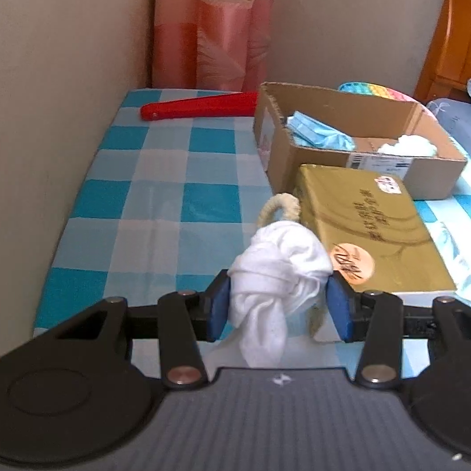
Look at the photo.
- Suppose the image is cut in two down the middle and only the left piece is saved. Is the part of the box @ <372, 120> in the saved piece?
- no
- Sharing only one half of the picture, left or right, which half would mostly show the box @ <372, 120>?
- right
